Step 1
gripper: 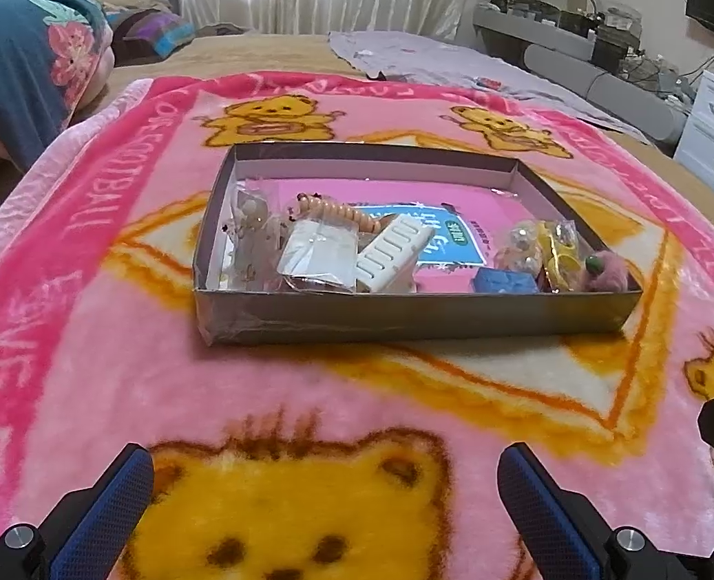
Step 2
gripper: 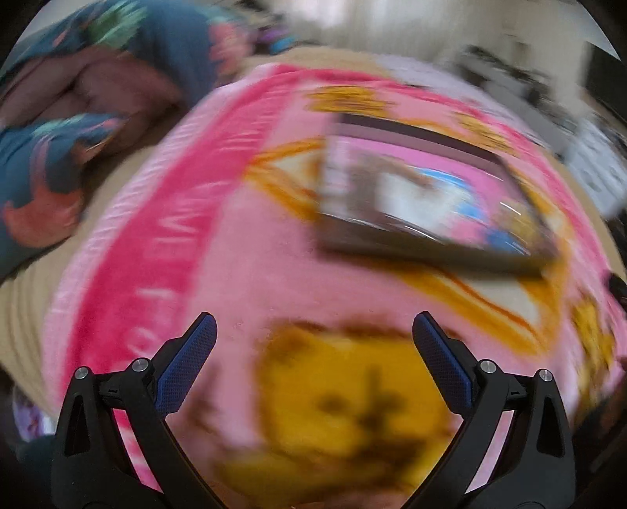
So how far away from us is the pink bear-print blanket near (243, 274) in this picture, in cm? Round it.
18

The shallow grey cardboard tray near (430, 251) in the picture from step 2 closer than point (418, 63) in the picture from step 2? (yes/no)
Yes

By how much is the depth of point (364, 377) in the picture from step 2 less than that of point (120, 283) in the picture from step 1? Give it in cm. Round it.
13

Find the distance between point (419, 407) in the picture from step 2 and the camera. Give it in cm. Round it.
12

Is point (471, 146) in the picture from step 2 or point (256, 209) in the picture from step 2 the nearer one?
point (256, 209) in the picture from step 2

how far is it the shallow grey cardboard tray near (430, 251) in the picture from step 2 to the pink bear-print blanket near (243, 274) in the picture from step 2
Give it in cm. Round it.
15

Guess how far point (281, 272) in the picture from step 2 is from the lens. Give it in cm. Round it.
19

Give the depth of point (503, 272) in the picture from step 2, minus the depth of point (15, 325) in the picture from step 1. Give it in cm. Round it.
-3

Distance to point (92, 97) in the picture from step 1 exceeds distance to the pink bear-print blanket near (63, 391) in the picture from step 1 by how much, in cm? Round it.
46

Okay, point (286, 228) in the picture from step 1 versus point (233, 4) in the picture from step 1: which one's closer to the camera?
point (286, 228) in the picture from step 1

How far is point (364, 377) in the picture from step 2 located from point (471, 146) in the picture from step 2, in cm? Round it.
38

